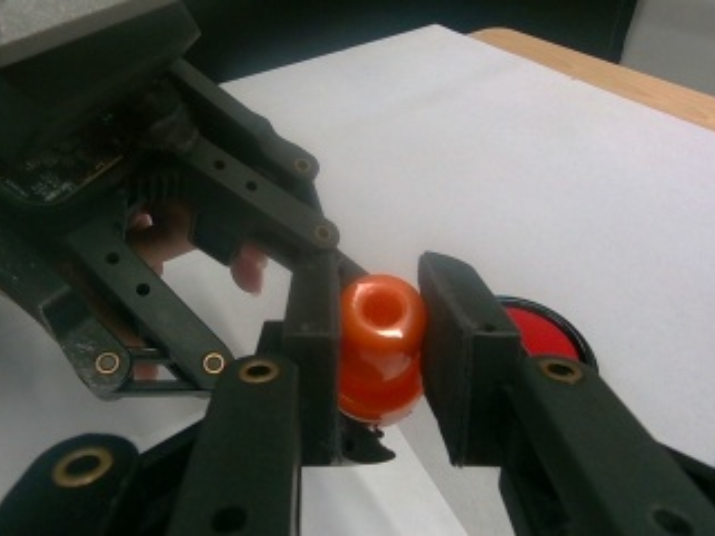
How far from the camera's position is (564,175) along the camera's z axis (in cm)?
32.8

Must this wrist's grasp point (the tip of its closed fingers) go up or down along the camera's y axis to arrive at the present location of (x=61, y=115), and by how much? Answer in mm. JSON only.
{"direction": "up", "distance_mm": 34}

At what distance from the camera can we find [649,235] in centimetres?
27.9

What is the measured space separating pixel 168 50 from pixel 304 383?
0.230 feet

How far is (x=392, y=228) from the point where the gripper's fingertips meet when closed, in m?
0.187

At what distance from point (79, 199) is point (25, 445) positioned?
155 millimetres

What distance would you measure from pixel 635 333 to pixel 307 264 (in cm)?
19.2

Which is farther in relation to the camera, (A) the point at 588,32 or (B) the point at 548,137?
(A) the point at 588,32

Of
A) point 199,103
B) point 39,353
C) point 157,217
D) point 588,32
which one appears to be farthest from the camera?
point 588,32

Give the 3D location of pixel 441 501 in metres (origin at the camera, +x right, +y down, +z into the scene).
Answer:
(0.031, 0.086, 0.179)

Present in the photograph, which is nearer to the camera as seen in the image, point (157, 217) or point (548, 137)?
point (157, 217)

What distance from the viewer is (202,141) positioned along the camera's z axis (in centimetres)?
12.9

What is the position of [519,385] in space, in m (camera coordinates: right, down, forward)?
(0.023, 0.017, 0.071)

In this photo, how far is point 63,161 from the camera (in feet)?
0.349

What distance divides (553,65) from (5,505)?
0.554 m

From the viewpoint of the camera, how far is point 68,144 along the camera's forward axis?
0.108m

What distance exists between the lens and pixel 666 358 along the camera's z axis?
21.9 centimetres

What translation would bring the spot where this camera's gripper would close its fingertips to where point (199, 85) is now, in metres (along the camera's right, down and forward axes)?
(-0.048, -0.057, 0.020)

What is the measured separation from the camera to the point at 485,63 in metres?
0.468

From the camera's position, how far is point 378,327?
0.093m

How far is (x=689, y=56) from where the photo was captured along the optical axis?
145.2 centimetres

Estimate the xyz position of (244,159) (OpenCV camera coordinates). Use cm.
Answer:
(-3.3, -3.2, 14.1)

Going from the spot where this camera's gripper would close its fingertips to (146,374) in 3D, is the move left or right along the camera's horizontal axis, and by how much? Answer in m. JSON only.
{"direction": "left", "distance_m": 0.054}

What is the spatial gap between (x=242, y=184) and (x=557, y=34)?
1.196 meters

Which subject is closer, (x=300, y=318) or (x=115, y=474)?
(x=115, y=474)

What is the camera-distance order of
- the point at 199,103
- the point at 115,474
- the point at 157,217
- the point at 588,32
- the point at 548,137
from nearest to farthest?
1. the point at 115,474
2. the point at 199,103
3. the point at 157,217
4. the point at 548,137
5. the point at 588,32

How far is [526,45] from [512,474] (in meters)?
0.569
